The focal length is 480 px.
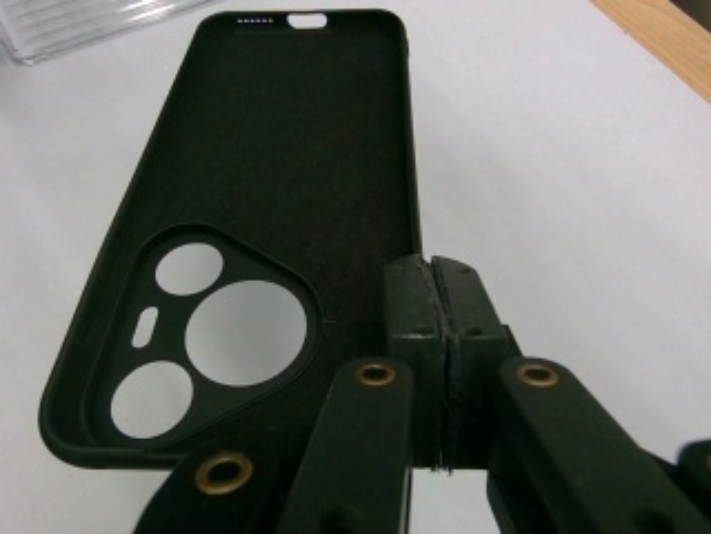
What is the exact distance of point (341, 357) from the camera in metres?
0.092

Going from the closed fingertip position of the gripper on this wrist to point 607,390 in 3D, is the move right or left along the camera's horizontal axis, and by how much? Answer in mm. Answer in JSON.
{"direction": "right", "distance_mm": 107}

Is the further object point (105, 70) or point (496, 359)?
point (105, 70)

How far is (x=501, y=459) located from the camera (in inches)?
2.76

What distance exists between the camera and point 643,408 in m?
0.223

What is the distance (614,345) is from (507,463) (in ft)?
0.657

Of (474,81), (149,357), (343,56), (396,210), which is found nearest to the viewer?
(149,357)

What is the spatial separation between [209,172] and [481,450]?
0.099m

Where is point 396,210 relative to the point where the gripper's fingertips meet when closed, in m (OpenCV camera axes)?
(-0.005, -0.021, 0.011)

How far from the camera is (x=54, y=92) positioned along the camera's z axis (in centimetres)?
27.6

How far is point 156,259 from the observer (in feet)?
0.338

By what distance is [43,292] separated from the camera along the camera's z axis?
0.750 ft

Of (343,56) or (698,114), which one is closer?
(343,56)

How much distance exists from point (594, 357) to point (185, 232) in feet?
0.670

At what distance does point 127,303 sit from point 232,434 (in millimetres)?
34

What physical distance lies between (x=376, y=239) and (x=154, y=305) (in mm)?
50

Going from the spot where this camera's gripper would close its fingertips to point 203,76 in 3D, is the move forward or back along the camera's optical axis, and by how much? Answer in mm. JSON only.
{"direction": "forward", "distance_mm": 58}

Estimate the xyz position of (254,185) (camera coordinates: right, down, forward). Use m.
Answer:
(-0.027, -0.022, 0.130)

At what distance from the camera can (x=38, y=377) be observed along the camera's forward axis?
213 millimetres

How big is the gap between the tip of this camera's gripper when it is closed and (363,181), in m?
0.038

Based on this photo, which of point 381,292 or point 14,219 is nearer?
point 381,292

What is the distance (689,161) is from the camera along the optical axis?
28.8 centimetres

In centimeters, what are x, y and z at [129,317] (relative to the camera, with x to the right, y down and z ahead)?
(-4.3, 1.0, 9.5)

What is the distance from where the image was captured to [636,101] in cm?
30.7

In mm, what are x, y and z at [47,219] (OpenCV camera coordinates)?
(-150, -23, 244)

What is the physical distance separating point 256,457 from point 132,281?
0.184 feet

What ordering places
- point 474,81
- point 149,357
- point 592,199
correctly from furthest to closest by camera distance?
point 474,81
point 592,199
point 149,357
